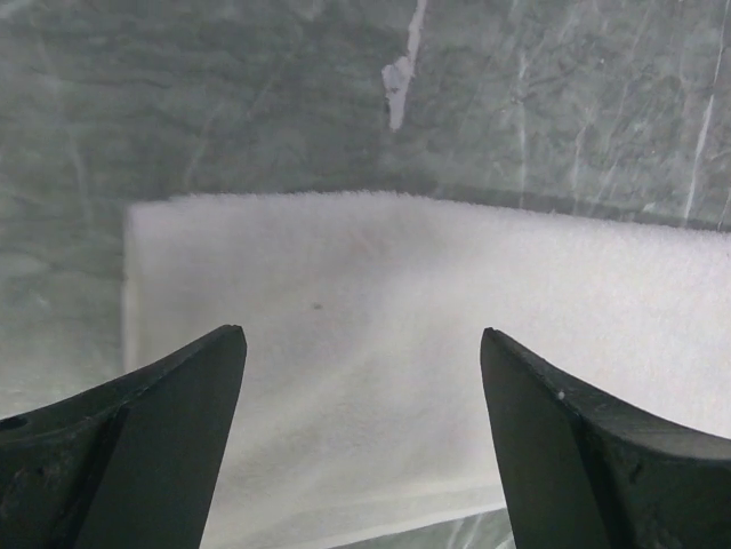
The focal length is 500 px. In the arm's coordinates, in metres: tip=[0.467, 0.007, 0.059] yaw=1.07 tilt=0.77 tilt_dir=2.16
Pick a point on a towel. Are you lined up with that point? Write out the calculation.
Towel: pixel (700, 320)
Where the gripper would land if lowered straight down: (312, 295)
Gap right in the picture ≈ 0.253 m
Gap up in the picture ≈ -0.043 m
Picture right, in the arm's axes = (cos(yaw), sin(yaw)) = (cos(1.07), sin(1.07)) = (0.480, 0.877)
Picture up, in the arm's axes = (-sin(yaw), cos(yaw)) = (-0.877, 0.480)
Move = gap right × picture right + gap up × picture up = 0.253 × (0.480, 0.877) + (-0.043) × (-0.877, 0.480) = (0.159, 0.201) m
Target = tip + move = (0.467, 0.007) + (0.159, 0.201) = (0.626, 0.208) m
Length of the move = √(0.159² + 0.201²) = 0.256 m
Lined up (within 0.02 m)? 0.256 ≥ 0.02, so no
